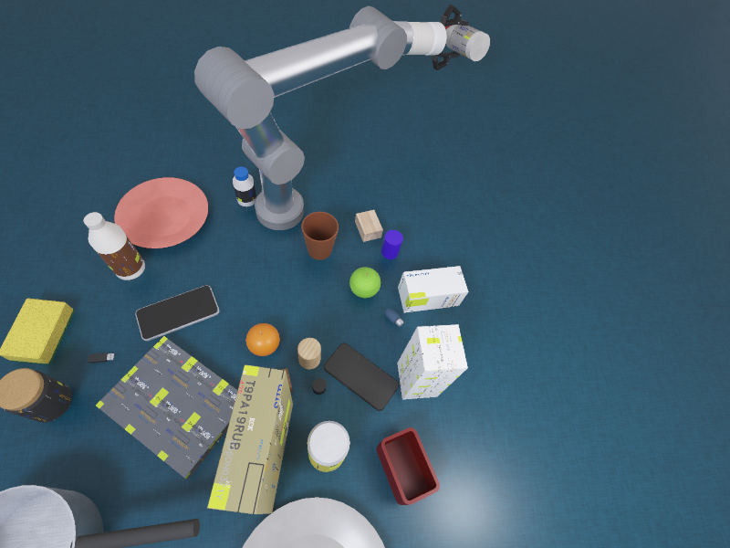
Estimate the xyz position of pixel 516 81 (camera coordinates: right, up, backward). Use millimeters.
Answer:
(484, 615, -1347)

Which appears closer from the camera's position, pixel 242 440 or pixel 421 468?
pixel 242 440

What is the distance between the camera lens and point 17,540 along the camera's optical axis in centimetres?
64.7

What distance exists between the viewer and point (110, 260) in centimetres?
81.1

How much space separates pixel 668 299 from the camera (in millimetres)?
995

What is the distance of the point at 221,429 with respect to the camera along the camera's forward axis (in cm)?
73.1

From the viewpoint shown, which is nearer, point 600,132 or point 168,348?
point 168,348

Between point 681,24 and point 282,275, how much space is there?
1854 mm

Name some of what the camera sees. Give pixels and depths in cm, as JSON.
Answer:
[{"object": "cylinder", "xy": [391, 244], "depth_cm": 91.8}, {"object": "box", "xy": [254, 443], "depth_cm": 54.8}, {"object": "bin", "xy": [407, 467], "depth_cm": 75.5}]

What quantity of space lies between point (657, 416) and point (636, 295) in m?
0.279

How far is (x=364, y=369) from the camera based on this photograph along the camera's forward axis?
2.720ft

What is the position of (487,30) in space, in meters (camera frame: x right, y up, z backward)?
(0.430, 0.853, -1.474)

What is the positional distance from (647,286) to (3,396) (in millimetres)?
1298

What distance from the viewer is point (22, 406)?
0.652 meters

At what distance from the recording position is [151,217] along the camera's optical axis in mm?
954

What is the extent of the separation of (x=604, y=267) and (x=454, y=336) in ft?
1.860

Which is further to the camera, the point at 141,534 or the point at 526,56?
the point at 526,56

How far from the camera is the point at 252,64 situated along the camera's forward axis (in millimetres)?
662
